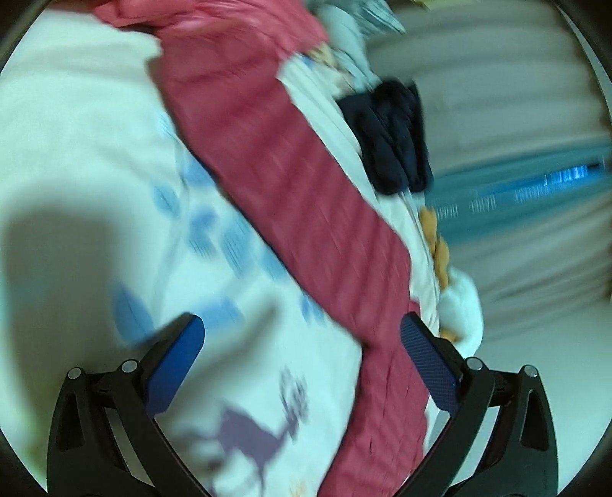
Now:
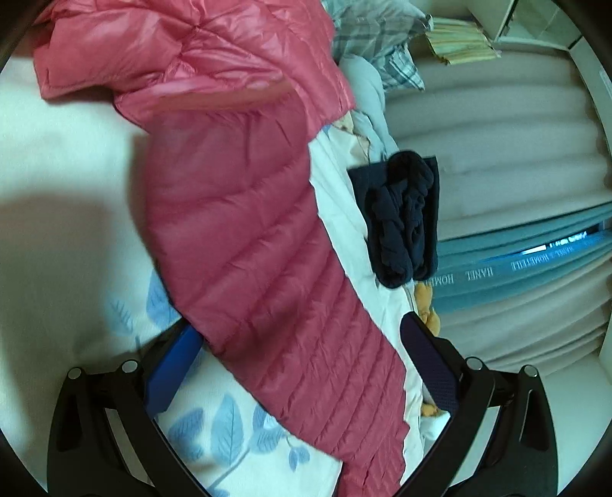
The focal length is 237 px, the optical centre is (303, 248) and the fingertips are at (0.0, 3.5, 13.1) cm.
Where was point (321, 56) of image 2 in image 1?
[292, 1]
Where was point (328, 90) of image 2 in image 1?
[299, 23]
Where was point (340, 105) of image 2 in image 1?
[310, 35]
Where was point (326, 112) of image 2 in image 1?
[301, 38]
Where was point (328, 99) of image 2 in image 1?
[300, 29]
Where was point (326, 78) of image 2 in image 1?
[296, 14]
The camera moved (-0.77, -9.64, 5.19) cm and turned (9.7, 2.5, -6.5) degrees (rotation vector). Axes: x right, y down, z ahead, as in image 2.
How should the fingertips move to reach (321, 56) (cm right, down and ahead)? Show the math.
Match in image 1: (292, 1)
Lens distortion: too large to triangulate
Depth by eye ≈ 16.2 cm
Right of the camera ≈ 1.6 cm
Down from the camera ≈ -17.5 cm
From the fingertips = (right, down, depth) - fingertips = (1.6, -17.5, 16.2) - (0.0, 3.5, 13.1) = (1.6, -21.0, 3.1) cm
Between the fingers? no
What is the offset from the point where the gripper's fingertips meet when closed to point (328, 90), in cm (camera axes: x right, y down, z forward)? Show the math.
Match in image 1: (299, 23)
Lens distortion: too large to triangulate
Depth by eye ≈ 18.4 cm
Right of the camera ≈ 2.4 cm
Down from the camera ≈ -14.8 cm
From the fingertips = (right, down, depth) - fingertips = (2.4, -14.8, 18.4) - (0.0, 3.5, 13.1) = (2.4, -18.3, 5.3) cm
Between the fingers? no
